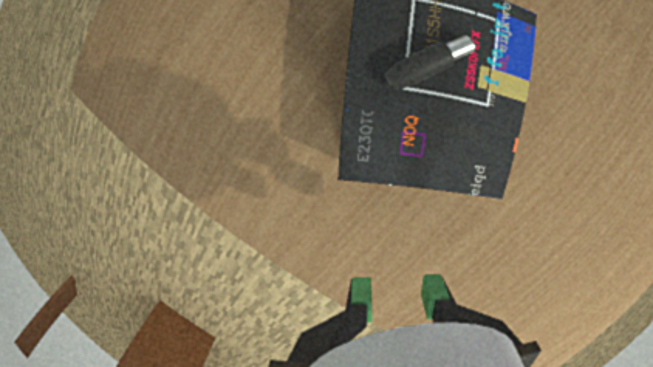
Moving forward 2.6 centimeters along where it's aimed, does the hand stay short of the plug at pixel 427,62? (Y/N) N
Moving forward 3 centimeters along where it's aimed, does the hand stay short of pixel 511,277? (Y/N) Y
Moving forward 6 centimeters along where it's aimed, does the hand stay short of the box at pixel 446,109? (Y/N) N
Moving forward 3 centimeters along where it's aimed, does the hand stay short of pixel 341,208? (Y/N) Y
